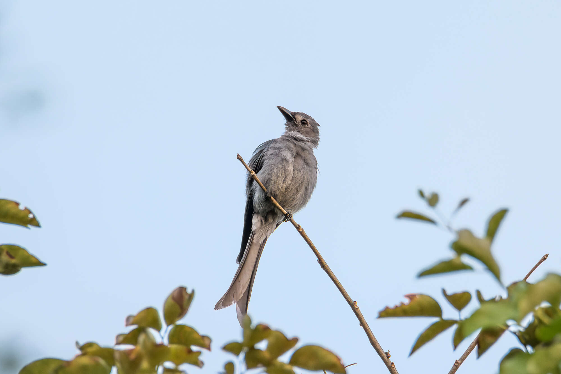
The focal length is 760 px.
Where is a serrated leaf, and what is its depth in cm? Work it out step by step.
Pixel: (414, 307)
Edge pixels: (378, 313), (439, 305)
Apparent size = √((439 - 378)² + (313 - 305)²) = 62 px
Real size ≈ 6.4 cm
Distance from the camera = focal length · real size / apparent size = 760 · 6.4 / 62 = 78.5 cm
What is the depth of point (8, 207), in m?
0.809
